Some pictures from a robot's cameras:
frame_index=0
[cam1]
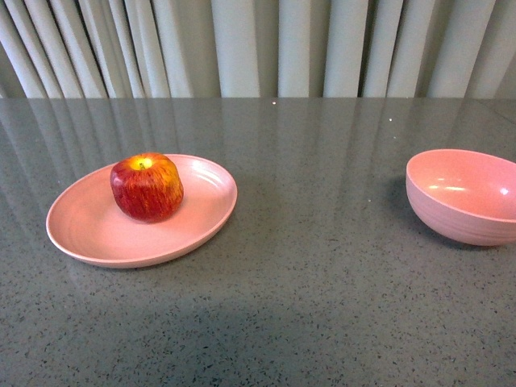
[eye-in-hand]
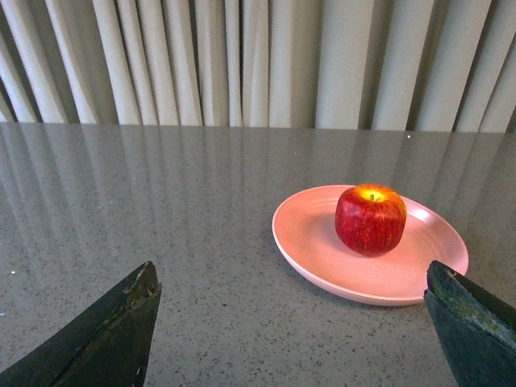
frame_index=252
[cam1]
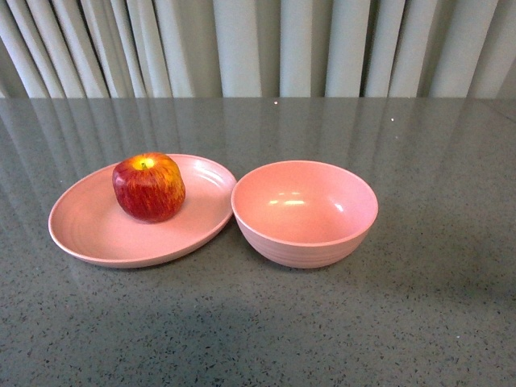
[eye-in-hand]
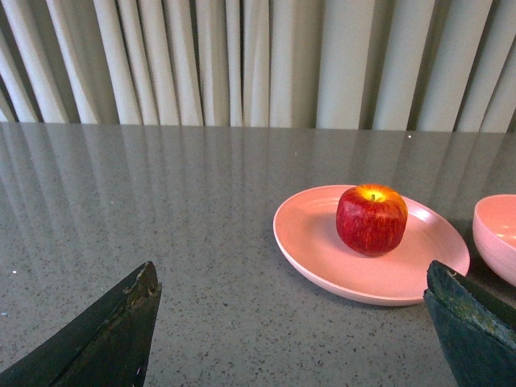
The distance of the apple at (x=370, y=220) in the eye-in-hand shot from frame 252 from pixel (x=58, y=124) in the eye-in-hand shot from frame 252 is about 74.9 cm.
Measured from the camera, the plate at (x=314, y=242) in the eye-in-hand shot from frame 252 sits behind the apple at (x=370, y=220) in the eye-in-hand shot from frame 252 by 5.6 cm.
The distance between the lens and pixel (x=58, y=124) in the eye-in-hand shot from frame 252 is 74.6 cm.
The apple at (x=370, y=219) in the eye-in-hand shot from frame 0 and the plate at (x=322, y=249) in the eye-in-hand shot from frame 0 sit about 6.9 cm from each other.
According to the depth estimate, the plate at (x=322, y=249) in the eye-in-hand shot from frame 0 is 34.9 cm from the camera.
